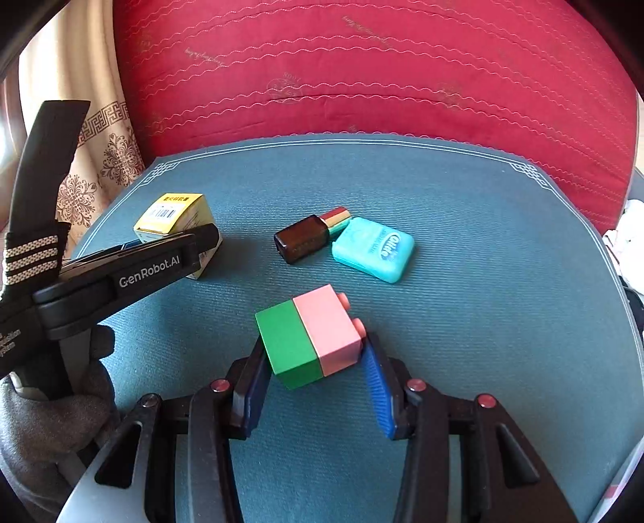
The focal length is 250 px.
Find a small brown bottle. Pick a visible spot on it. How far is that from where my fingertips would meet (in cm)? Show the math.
Where the fingertips would meet: pixel (318, 343), depth ~ 12.9 cm
Small brown bottle: pixel (305, 237), depth ~ 16.9 cm
Ahead = object depth - fingertip depth = 16.9 - 12.9 = 4.0 cm
Right of the fingertips ~ -0.8 cm
Down from the fingertips ~ -6.3 cm
Total distance = sqrt(ahead**2 + right**2 + down**2) = sqrt(4.0**2 + (-0.8)**2 + (-6.3)**2) = 7.5 cm
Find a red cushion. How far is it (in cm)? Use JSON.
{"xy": [362, 72], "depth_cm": 32.4}
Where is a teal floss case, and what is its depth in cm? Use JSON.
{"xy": [374, 250], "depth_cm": 15.6}
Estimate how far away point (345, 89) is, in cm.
35.0
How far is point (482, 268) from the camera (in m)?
0.160
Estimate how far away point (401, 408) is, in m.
0.065
